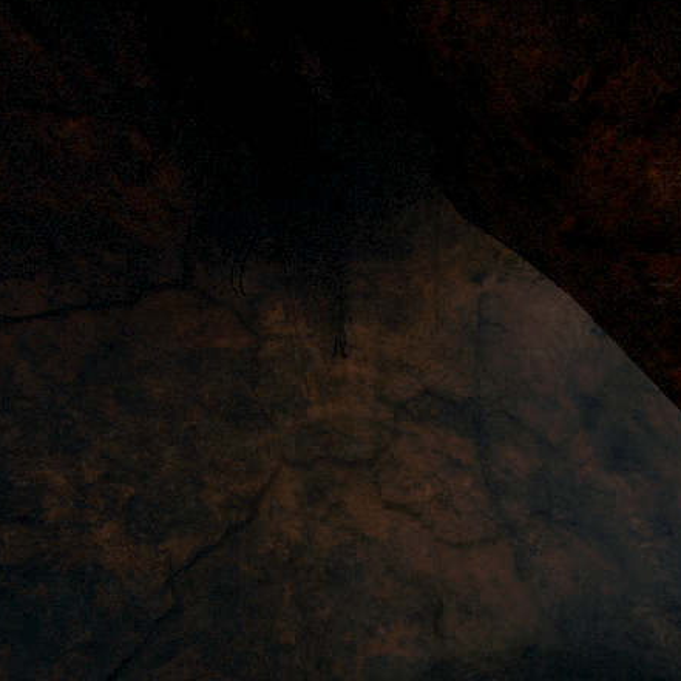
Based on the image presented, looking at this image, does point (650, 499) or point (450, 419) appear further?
point (650, 499)

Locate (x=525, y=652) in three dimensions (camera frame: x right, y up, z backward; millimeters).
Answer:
(1944, -3270, -4975)

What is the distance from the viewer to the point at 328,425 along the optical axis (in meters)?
6.16

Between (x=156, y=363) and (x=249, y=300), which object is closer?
(x=156, y=363)

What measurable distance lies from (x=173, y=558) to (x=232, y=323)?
98.1 inches

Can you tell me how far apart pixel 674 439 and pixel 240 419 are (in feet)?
24.4

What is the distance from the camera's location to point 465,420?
272 inches

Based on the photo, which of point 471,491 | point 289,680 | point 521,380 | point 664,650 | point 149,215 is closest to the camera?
point 149,215

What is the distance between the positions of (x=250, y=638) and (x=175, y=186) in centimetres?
409

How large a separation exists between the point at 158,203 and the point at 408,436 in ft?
13.3

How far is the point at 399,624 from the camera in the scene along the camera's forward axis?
216 inches

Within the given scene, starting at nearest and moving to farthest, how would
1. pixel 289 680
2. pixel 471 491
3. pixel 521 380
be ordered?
pixel 289 680 → pixel 471 491 → pixel 521 380

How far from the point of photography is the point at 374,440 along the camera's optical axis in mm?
6227

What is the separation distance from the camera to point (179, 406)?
5.38 meters

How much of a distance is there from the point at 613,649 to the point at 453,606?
6.00 ft

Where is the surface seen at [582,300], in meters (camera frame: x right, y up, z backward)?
(0.64, 0.10, -1.25)

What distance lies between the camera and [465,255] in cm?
589

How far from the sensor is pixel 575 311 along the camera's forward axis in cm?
778

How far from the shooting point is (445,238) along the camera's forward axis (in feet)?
19.3

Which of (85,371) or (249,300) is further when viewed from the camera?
(249,300)

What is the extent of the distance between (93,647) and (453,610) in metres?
3.69

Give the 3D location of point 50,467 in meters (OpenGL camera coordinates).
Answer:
(-2.74, -1.21, -4.94)

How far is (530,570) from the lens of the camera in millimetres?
6553
